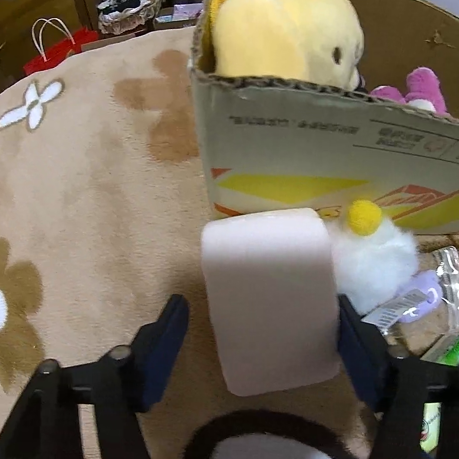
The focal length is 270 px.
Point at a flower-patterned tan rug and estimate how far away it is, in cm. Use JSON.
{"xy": [61, 211], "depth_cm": 15.1}
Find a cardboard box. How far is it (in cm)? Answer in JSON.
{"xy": [278, 143], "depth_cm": 7.5}
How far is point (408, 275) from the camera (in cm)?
11.1
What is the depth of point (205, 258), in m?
0.098
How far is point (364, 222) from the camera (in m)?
0.111
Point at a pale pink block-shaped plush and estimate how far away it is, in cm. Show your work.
Location: (266, 264)
Endpoints: (209, 311), (336, 291)
Size in pixels = sqrt((336 - 209)^2 + (311 - 291)^2) = 129 px
Physical size: about 4.9 cm
Distance = focal length * physical size / size in pixels = 270 * 4.9 / 129 = 10.3 cm
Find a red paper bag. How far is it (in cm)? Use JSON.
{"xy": [70, 47], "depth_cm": 45.6}
